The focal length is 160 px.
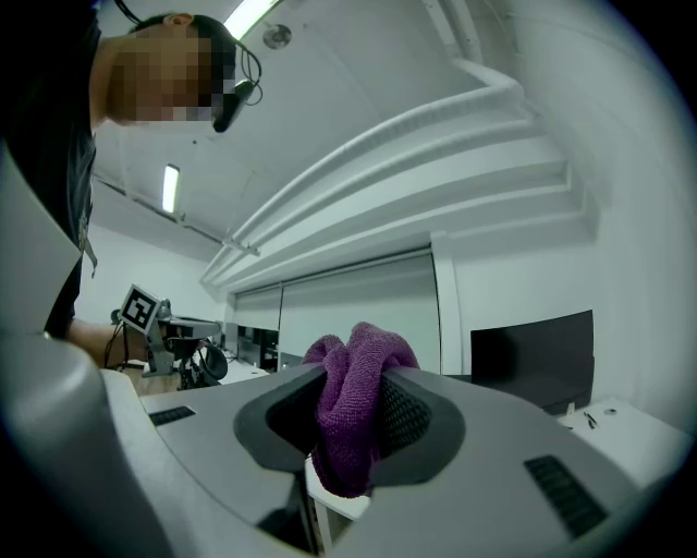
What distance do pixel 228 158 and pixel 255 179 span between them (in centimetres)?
51.3

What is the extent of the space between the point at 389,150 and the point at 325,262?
115.1 cm

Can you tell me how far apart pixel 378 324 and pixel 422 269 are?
0.505 meters

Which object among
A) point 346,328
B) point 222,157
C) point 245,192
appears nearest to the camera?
point 346,328

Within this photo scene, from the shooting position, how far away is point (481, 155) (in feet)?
2.309

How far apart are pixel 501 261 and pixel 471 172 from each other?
1.747 ft

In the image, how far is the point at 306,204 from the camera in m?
1.076

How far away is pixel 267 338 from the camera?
1.962 metres

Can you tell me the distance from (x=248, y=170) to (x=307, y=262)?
186.2 centimetres

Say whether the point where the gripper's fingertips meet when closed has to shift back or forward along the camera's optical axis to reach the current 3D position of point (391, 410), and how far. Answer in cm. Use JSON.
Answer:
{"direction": "back", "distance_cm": 3.5}

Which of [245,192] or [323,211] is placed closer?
[323,211]

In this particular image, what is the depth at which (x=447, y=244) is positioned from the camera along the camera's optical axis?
2.774ft

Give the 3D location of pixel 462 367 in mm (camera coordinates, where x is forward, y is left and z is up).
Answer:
(670, -548, -443)

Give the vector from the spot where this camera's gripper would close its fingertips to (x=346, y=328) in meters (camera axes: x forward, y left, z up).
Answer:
(1.222, 0.035, -0.360)

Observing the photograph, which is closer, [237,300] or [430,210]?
[430,210]

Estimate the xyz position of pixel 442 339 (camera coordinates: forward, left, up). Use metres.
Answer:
(0.740, -0.456, -0.306)

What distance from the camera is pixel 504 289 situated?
2.119 ft

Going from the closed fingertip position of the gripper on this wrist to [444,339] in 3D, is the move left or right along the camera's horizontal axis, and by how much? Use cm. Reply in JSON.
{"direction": "right", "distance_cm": 47.1}

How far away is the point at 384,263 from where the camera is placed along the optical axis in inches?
50.21

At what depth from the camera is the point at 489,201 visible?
0.758 meters

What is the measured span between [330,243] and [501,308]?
128.2 cm

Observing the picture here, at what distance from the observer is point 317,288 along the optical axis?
1645mm

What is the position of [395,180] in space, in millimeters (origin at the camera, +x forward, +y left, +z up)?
(1027, -305, 685)

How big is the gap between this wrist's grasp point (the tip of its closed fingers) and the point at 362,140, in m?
0.855

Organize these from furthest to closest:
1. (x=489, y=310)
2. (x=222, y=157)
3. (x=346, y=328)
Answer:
(x=222, y=157), (x=346, y=328), (x=489, y=310)

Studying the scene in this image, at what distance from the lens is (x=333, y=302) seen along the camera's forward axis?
1479mm
